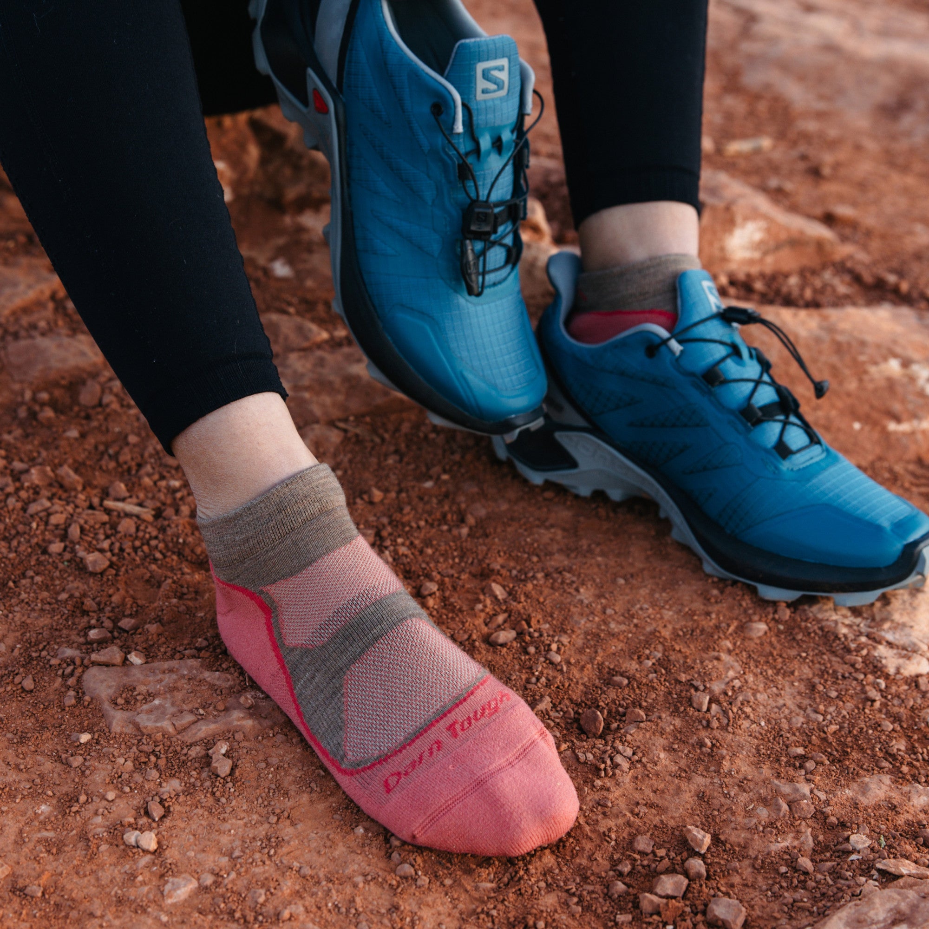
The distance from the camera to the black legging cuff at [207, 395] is 63.4 cm.
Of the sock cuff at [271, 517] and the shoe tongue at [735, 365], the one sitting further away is the shoe tongue.
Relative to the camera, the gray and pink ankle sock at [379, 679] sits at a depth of 64.7 cm.
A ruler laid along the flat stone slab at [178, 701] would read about 10.7 cm.
